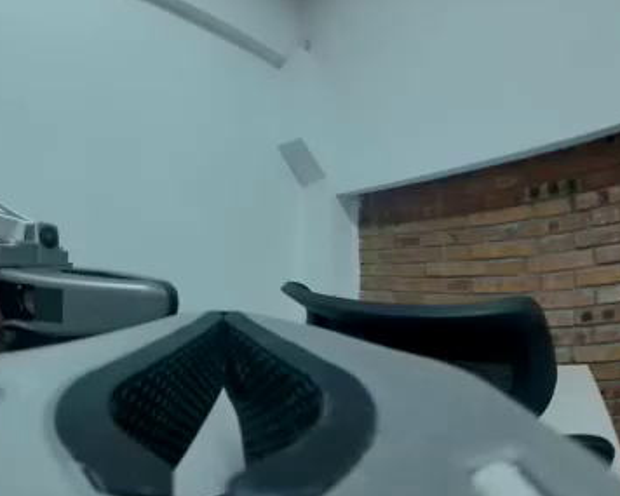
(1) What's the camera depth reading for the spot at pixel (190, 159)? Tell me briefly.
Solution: Roughly 891 mm.
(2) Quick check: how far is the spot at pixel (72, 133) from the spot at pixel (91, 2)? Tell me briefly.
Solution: 608 mm
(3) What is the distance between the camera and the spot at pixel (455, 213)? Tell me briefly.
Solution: That's 1103 mm.
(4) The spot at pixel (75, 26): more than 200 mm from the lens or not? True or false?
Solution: True
